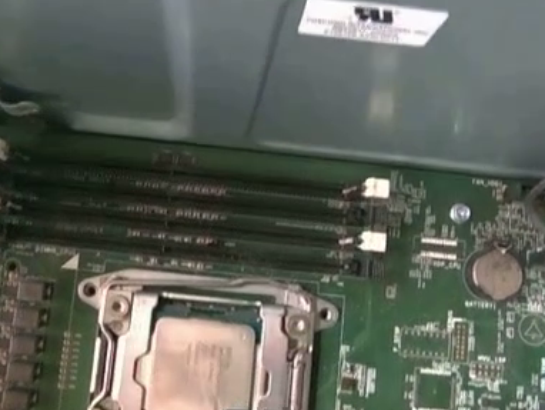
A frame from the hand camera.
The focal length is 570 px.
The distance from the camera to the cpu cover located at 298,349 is 21.9 cm.
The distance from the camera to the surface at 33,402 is 20.7 cm.
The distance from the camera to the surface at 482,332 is 23.5 cm.
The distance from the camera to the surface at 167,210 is 22.5 cm.
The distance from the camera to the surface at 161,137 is 23.1 cm.
